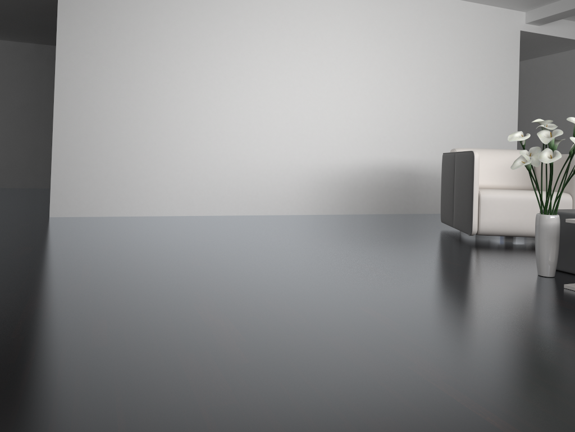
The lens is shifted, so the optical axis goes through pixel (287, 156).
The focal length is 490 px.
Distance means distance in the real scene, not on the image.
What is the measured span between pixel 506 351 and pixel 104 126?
3.79 m

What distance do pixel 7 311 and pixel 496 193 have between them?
121 inches

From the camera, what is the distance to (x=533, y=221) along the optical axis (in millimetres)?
3494

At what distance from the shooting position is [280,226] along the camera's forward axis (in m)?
4.11

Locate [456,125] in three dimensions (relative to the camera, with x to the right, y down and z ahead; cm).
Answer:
(198, -37, 578)

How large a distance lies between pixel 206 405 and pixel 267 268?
1408mm

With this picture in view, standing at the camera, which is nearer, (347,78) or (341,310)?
(341,310)

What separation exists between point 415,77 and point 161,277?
4161 millimetres

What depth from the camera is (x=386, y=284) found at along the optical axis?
2.22 meters

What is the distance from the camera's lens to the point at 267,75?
4930 mm

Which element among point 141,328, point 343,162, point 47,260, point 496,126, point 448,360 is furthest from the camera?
point 496,126

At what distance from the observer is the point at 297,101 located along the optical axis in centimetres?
505

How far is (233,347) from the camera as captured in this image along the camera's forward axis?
1404 mm

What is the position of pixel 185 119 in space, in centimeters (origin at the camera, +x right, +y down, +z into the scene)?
(-96, -35, 463)

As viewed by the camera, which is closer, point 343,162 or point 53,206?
point 53,206

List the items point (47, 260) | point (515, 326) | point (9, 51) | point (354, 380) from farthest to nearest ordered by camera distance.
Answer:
1. point (9, 51)
2. point (47, 260)
3. point (515, 326)
4. point (354, 380)

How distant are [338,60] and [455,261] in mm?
2920

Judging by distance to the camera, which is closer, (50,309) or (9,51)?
(50,309)

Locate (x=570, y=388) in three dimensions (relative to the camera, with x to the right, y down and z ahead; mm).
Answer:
(693, 568, 1209)

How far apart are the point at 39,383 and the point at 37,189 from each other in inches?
284

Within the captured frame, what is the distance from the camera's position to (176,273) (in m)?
2.30

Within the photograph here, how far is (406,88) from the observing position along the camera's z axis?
18.1 ft

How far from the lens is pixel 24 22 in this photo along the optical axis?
653 cm
